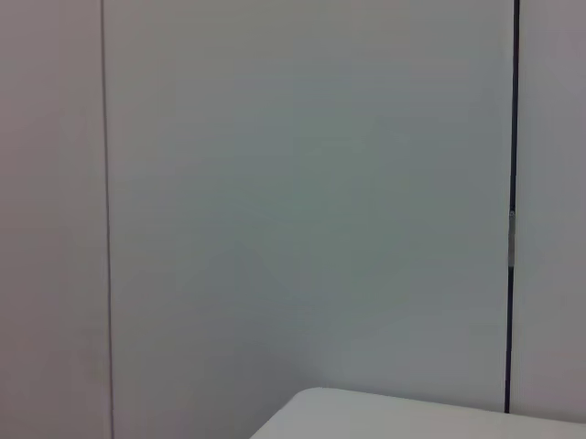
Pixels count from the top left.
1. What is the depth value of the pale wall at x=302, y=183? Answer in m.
0.500 m
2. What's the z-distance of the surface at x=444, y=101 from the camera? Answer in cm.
45.2 cm
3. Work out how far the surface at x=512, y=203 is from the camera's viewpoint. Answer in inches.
17.4 in
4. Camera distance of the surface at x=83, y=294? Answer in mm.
596 mm
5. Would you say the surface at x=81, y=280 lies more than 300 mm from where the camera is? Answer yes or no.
Yes
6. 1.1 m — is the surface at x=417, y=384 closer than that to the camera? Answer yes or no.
Yes
